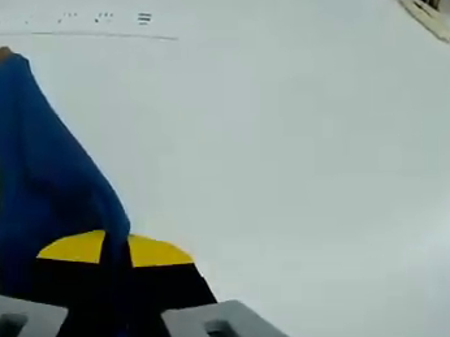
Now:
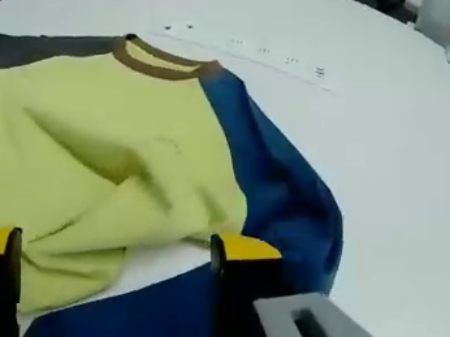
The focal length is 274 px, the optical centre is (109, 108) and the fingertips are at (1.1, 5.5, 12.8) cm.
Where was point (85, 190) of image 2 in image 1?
out of view
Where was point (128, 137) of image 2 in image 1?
out of view
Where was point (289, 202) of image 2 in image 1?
[54, 208]
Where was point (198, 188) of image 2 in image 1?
out of view
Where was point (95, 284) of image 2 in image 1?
out of view
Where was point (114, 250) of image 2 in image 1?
out of view
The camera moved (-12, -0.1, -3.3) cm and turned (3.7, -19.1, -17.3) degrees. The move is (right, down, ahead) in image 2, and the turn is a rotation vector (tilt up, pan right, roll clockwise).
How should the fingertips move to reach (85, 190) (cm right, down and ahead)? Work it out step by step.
Same point in image 1: out of view, so can't triangulate
Estimated depth ≈ 19.4 cm
Right of the camera ≈ -1.8 cm
Down from the camera ≈ 6.0 cm
From the fingertips = (right, down, depth) - fingertips = (-1.8, 6.0, 19.4) - (1.1, 5.5, 12.8) = (-2.9, 0.5, 6.6) cm
Between the fingers? no
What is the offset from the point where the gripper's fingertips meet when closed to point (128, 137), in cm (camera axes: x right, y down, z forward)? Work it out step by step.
Same point in image 1: out of view, so can't triangulate
Estimated depth ≈ 22.1 cm
Right of the camera = (x - centre x) × depth / focal length = (128 - 109) × 22.1 / 274 = 1.5 cm
Down from the camera = (y - centre y) × depth / focal length = (137 - 108) × 22.1 / 274 = 2.3 cm
From the fingertips = (right, down, depth) - fingertips = (1.5, 2.3, 22.1) - (1.1, 5.5, 12.8) = (0.4, -3.2, 9.3) cm
Between the fingers? no
